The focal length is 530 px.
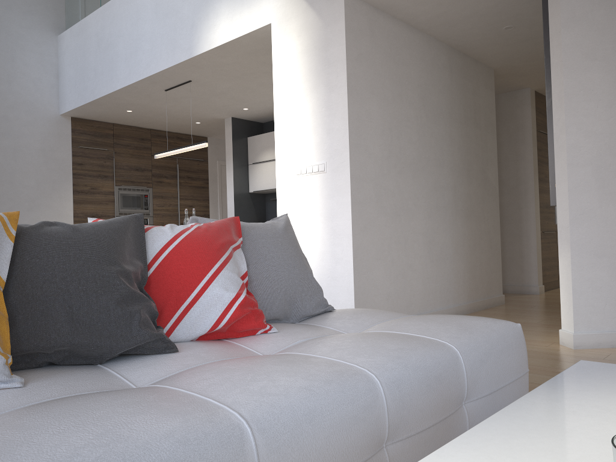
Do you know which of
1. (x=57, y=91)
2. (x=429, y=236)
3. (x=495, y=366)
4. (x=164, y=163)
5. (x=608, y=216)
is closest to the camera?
(x=495, y=366)

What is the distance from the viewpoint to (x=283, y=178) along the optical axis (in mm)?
4221

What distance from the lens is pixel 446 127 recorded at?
485 centimetres

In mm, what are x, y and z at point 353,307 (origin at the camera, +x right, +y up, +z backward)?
(320, -537, -3762)

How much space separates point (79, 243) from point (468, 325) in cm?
126

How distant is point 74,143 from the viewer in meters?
7.17

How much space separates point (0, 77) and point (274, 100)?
4235mm

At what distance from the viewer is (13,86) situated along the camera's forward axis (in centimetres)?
664

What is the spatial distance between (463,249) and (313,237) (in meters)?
1.74

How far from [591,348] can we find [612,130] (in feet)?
4.53

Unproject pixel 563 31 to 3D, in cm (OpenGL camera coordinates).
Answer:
(162, 127, -339)

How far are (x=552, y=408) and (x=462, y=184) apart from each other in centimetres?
438

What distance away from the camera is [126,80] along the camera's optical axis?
5859 millimetres

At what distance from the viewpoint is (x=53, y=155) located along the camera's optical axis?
22.9 feet

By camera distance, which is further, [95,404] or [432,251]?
[432,251]

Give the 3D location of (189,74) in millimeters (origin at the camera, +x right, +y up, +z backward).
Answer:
(-1226, 1625, -5532)

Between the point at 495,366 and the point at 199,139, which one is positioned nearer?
the point at 495,366

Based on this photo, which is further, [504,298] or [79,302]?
[504,298]

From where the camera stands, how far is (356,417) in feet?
3.89

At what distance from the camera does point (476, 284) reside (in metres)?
5.19

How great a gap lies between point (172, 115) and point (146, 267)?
6032 millimetres

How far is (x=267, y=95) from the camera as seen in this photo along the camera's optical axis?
645 centimetres

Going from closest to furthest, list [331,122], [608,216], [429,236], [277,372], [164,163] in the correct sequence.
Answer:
1. [277,372]
2. [608,216]
3. [331,122]
4. [429,236]
5. [164,163]
